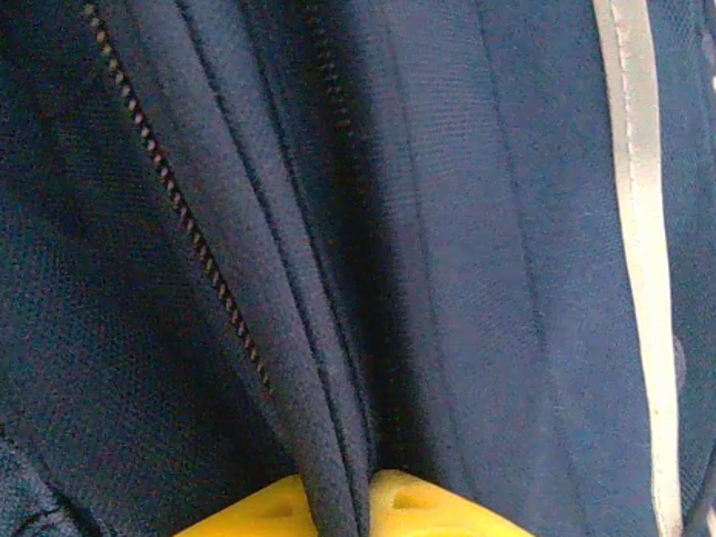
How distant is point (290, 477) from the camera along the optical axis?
0.09 meters

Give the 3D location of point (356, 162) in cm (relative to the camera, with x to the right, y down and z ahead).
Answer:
(0.0, -1.3, 7.6)

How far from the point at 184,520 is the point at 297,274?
0.145 ft

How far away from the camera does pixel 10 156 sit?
7.4 centimetres

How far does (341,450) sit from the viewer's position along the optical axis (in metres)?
0.07

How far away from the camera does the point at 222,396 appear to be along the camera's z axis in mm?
84

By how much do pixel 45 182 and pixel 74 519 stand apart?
0.04 m

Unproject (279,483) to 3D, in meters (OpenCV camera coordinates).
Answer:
(-0.011, 0.031, 0.085)

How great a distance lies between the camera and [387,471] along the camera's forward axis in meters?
0.09

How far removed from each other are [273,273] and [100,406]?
35 millimetres

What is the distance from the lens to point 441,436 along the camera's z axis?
0.09 metres

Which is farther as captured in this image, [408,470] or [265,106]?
[408,470]

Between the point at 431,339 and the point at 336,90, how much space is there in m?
0.04

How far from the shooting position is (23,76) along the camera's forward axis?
0.07m

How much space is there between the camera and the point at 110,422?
3.15 inches

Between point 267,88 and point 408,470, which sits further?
point 408,470

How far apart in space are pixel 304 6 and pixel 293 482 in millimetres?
63

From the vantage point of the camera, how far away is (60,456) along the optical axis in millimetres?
78

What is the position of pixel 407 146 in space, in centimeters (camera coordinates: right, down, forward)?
(0.6, -1.6, 7.8)

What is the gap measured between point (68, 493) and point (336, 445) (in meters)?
0.04
